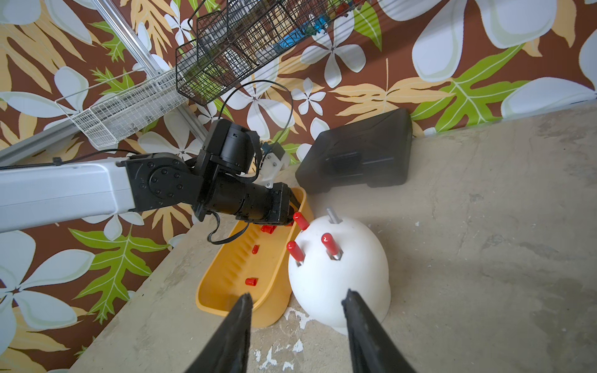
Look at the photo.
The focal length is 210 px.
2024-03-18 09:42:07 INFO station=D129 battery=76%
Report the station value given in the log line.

D129

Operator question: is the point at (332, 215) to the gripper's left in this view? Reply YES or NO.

NO

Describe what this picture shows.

A robot arm reaches into a yellow bin holding small red pieces, beside a white rounded object with red pegs on top, on a grey surface in front of a floral backdrop.

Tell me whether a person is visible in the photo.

No, nobody is visible.

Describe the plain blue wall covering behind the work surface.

The wall covering isn't plain blue; it is brown with large white flowers and green and tan leaves.

